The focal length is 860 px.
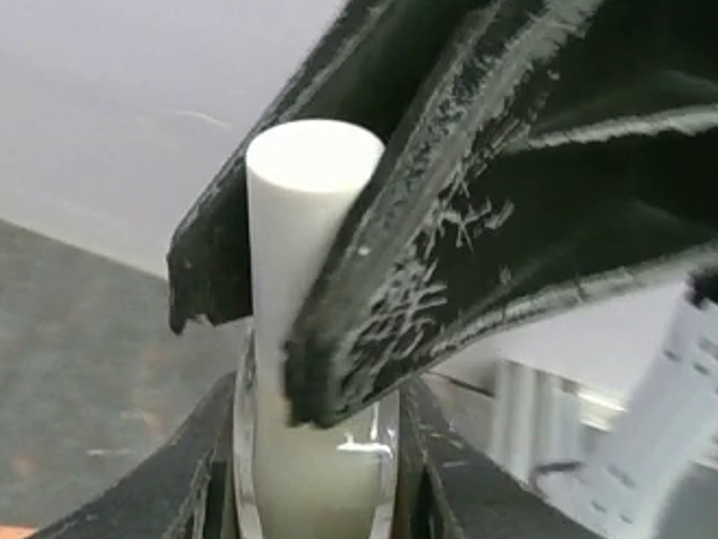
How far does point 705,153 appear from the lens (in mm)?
126

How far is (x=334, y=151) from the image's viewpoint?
96 mm

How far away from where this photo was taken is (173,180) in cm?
88.0

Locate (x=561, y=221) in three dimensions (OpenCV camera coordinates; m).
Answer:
(0.029, -0.007, 0.123)

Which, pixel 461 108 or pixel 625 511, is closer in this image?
pixel 461 108

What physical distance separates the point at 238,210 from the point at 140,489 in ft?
0.111

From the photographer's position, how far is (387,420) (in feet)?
0.373

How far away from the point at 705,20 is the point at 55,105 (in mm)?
834

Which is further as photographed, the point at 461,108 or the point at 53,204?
the point at 53,204

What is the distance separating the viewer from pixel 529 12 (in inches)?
3.80

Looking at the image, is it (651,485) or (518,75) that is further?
(651,485)

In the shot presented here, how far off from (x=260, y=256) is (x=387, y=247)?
15 mm

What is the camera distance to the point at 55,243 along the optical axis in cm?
88.7

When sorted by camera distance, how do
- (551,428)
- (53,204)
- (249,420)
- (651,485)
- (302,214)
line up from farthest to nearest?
(53,204)
(551,428)
(651,485)
(249,420)
(302,214)

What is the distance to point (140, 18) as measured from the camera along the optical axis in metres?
0.792

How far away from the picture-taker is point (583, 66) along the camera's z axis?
0.111 meters

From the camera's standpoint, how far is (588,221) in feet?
0.414

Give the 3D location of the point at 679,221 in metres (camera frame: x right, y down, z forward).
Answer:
(0.049, -0.007, 0.131)

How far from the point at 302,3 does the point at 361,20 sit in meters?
0.679

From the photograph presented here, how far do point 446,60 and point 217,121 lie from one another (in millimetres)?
758

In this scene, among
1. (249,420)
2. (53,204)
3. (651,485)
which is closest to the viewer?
(249,420)

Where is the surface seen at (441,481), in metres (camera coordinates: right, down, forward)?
(0.009, 0.024, 0.097)

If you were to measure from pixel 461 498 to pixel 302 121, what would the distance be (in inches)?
1.81
